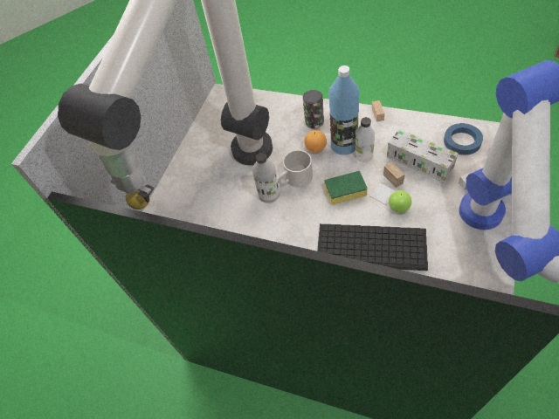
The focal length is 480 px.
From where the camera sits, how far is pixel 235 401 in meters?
2.014

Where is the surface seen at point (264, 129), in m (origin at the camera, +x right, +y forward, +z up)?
(-0.048, 1.510, 0.252)

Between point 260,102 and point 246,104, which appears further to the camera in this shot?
point 260,102

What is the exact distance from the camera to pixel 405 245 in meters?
1.326

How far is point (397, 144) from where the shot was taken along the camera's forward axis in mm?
1467

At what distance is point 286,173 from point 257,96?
443 millimetres

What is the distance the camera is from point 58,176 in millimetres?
1136

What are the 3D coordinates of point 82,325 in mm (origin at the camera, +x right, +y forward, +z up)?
(-945, 2295, -555)

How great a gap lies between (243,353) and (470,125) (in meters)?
1.095

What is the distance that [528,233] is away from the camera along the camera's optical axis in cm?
97.3

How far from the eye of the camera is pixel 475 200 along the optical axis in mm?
1281

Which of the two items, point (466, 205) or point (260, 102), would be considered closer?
point (466, 205)

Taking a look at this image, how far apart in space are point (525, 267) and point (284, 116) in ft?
3.220

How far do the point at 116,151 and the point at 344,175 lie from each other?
721 mm

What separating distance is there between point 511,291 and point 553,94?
519 millimetres

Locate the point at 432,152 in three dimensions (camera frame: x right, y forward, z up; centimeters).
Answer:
(45.9, 143.4, 17.1)

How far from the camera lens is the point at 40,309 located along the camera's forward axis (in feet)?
7.775

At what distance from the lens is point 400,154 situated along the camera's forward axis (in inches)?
58.21

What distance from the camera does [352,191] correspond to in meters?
1.424

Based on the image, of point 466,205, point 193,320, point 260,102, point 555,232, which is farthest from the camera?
point 260,102

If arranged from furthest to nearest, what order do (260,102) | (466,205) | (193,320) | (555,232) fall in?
(260,102)
(193,320)
(466,205)
(555,232)

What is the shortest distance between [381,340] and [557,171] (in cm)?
184.3
